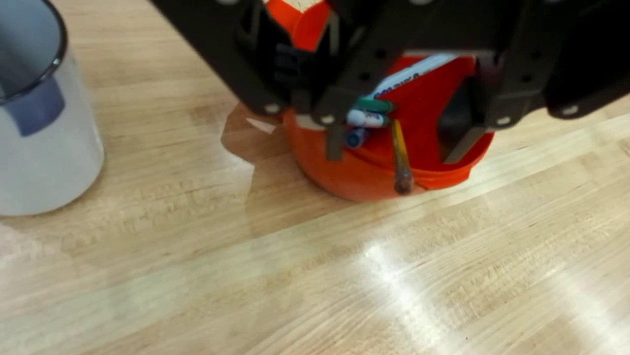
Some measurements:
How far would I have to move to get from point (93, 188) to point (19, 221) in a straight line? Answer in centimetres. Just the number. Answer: 4
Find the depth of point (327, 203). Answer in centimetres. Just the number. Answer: 28
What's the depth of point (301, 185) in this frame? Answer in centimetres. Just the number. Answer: 28
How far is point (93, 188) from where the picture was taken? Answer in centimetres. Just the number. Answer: 24
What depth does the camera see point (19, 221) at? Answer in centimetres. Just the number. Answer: 22
